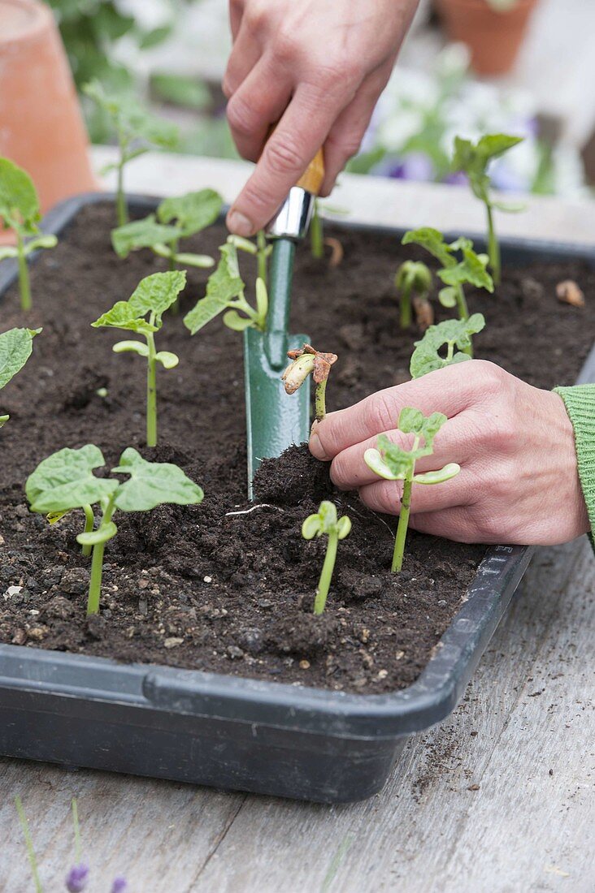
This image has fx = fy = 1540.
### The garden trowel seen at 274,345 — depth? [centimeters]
81.8 centimeters from the camera.

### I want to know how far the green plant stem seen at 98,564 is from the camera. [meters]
Depth: 0.644 meters.

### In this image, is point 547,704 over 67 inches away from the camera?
no

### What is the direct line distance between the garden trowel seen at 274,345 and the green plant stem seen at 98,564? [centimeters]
My estimate is 21.5 centimeters.

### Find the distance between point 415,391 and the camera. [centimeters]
Its depth is about 68.9 centimeters.

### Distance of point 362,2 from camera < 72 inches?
yes

